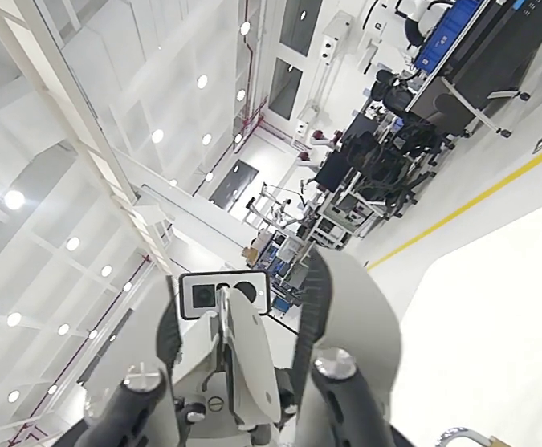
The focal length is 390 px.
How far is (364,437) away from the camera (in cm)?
7.8

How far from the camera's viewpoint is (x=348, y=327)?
107mm

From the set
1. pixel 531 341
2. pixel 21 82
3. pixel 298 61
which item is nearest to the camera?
pixel 531 341

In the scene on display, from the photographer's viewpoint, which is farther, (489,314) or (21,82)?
(21,82)

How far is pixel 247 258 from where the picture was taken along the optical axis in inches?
227.85

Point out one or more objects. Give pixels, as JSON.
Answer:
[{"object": "thin silver key", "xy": [223, 327]}]

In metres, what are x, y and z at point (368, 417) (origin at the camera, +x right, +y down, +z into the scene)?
(0.022, 0.043, 0.082)

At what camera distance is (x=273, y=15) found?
22.957 feet

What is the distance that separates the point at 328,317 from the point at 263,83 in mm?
7985

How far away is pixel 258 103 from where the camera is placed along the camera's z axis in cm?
776.8

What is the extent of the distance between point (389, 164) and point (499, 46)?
1979 mm

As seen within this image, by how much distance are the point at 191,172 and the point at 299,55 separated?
2.805 meters

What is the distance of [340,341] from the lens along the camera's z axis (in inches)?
4.09

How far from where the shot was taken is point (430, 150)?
4970 mm

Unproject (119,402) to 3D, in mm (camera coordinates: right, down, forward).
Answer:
(-36, 43, 84)

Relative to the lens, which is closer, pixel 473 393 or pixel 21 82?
pixel 473 393

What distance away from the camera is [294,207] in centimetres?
655.8

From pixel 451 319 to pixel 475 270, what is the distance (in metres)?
0.078
